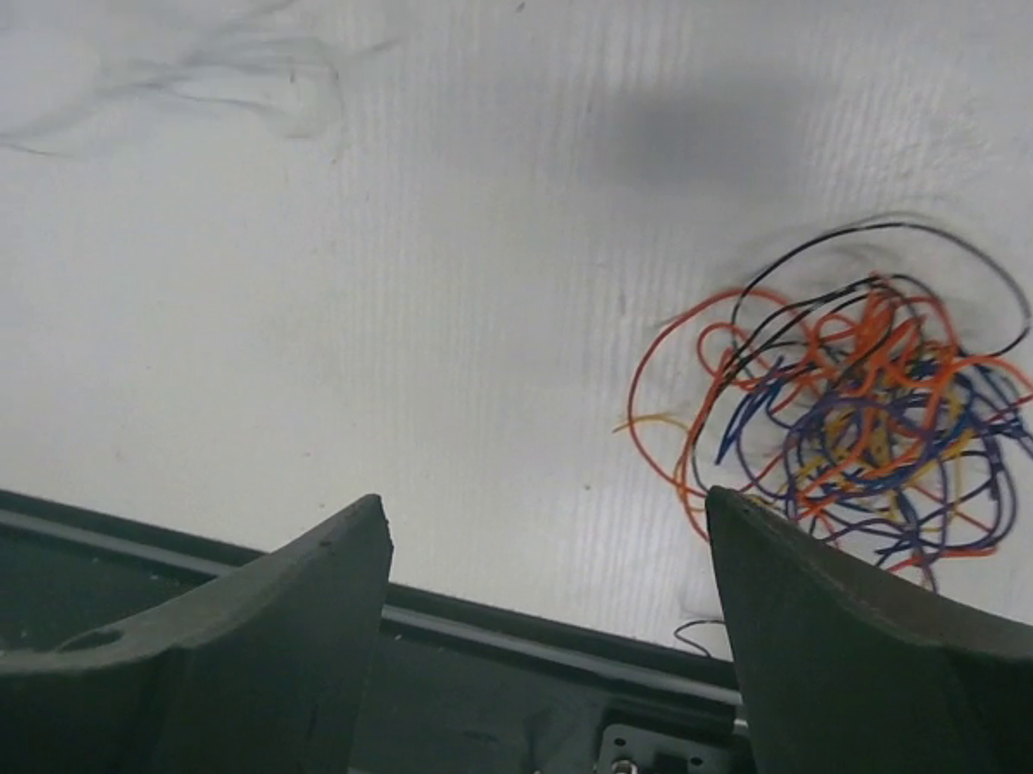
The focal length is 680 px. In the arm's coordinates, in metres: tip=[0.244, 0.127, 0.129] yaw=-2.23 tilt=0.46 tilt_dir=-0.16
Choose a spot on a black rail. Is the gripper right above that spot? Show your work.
Black rail: pixel (519, 622)
Going straight down, the gripper lands at: (626, 325)
Error right in the picture ≈ -0.048 m
Error up in the picture ≈ -0.165 m
Picture right, in the arm's axes = (cos(yaw), sin(yaw)) = (cos(-2.23), sin(-2.23)) = (-0.612, -0.790)
Picture up, in the arm's axes = (-sin(yaw), cos(yaw)) = (0.790, -0.612)
Move = error right × picture right + error up × picture up = -0.048 × (-0.612, -0.790) + (-0.165) × (0.790, -0.612) = (-0.101, 0.139) m
Target = tip + move = (0.244, 0.127) + (-0.101, 0.139) = (0.143, 0.266) m
Distance to move = √((-0.101)² + 0.139²) = 0.172 m
Lined up (within 0.02 m)? 0.172 ≥ 0.02, so no
